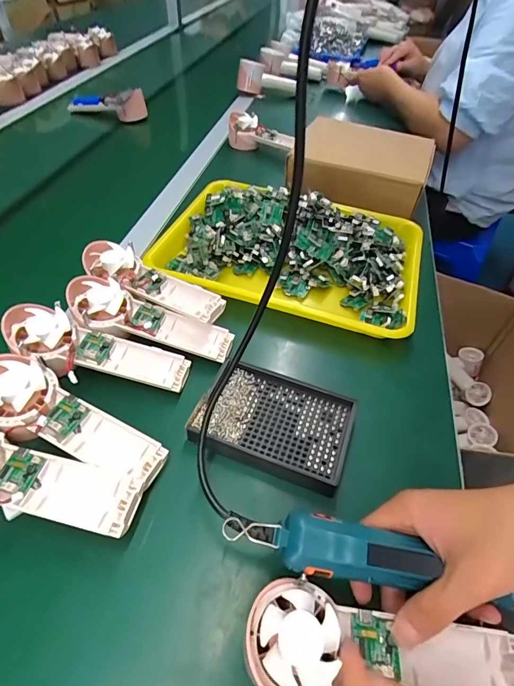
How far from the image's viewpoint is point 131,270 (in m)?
0.450

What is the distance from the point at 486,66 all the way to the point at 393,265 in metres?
0.502

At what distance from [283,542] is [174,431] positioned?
0.147 metres

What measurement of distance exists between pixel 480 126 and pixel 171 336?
0.745m

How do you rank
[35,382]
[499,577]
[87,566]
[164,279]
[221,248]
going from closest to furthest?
[499,577], [87,566], [35,382], [164,279], [221,248]

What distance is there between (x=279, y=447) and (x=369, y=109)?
35.38 inches

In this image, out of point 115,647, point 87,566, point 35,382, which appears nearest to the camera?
point 115,647

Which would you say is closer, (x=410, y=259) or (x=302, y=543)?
(x=302, y=543)

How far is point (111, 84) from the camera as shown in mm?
1097

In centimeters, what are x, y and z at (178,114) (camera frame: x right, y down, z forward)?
(-30.5, -88.4, 148.8)

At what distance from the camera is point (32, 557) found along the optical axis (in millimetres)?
288

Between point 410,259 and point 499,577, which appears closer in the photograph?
point 499,577

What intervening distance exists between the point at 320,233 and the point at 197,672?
463 mm

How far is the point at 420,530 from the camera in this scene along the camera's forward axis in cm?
25.7

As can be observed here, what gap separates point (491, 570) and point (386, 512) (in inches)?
2.62

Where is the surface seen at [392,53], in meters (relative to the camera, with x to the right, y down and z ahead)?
(0.343, -0.732, 0.971)

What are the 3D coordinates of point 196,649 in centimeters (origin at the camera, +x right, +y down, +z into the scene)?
(-4.0, 20.5, 25.7)

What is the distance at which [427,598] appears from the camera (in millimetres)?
232

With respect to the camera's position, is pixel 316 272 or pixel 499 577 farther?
pixel 316 272

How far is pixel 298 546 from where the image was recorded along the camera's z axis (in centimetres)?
24.5

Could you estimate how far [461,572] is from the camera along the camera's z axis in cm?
23.0

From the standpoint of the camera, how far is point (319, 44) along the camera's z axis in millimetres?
1060

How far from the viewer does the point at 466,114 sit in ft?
2.382
